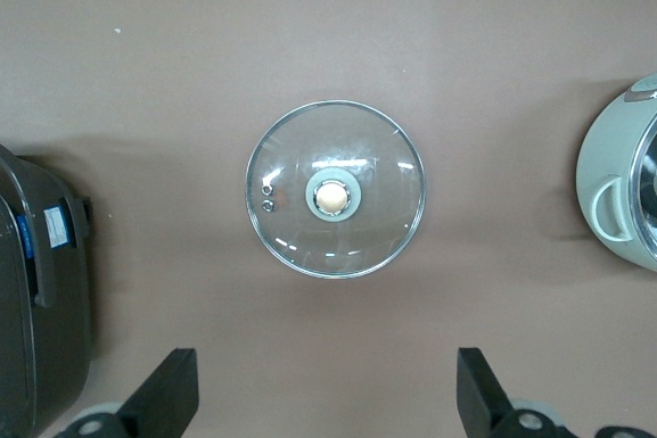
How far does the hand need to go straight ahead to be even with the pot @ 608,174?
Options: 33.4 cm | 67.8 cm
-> 33.4 cm
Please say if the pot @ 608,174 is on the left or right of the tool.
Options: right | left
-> right
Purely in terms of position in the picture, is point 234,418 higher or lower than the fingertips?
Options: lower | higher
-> lower
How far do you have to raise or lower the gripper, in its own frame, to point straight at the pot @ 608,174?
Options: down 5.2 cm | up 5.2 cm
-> up 5.2 cm
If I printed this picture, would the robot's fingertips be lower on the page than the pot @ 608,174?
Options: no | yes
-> yes
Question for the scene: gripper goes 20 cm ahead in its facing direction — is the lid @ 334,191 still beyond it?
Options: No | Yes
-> Yes
